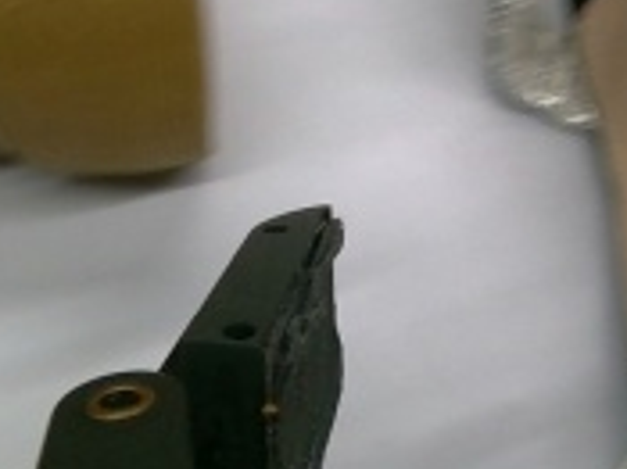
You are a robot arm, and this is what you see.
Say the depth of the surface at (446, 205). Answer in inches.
7.8 inches
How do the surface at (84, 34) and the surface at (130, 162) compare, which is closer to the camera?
The surface at (84, 34)
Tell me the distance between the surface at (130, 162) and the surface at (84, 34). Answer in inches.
1.5 inches
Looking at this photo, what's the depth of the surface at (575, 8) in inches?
8.3 inches
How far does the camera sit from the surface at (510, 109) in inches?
8.5 inches
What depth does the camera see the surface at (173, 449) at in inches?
2.6 inches
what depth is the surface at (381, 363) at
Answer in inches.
6.9 inches
